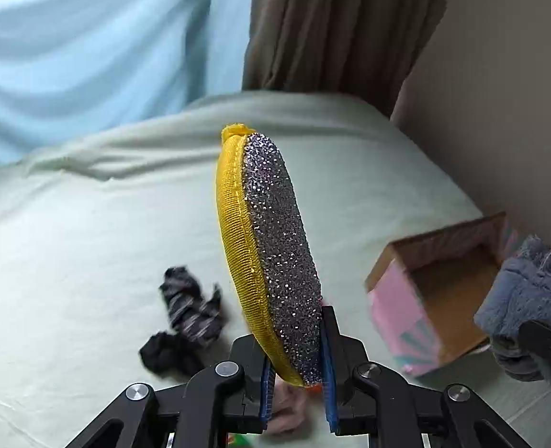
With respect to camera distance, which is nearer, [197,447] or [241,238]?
[197,447]

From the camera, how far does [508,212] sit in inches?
24.85

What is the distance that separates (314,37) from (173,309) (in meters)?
0.724

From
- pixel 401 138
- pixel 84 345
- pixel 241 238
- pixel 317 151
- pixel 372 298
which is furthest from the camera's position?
pixel 401 138

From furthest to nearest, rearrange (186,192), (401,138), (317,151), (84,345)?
(401,138)
(317,151)
(186,192)
(84,345)

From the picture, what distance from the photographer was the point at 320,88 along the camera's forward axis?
0.821m

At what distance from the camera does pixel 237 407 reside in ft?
0.213

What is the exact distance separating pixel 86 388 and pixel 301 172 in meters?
0.523

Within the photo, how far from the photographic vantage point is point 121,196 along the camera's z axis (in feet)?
1.586

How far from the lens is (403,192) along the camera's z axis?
595 mm

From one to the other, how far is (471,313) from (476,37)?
2.508 ft

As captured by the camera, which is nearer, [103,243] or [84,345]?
[84,345]

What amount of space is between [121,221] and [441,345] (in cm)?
50.0

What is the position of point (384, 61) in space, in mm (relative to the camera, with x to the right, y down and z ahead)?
(352, -552, 831)

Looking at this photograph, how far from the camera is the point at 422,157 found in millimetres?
709

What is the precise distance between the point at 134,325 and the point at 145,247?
0.127 m

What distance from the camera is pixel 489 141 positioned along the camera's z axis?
64.8 centimetres

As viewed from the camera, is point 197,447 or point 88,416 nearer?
point 197,447

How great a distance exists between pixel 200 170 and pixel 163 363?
36.4cm

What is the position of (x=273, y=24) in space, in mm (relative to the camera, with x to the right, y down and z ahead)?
(-14, -493, 605)

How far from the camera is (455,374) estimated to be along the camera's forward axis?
12.96 inches

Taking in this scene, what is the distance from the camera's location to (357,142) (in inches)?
27.39

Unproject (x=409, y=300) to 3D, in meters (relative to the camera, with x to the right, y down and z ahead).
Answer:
(0.166, 0.093, 0.330)
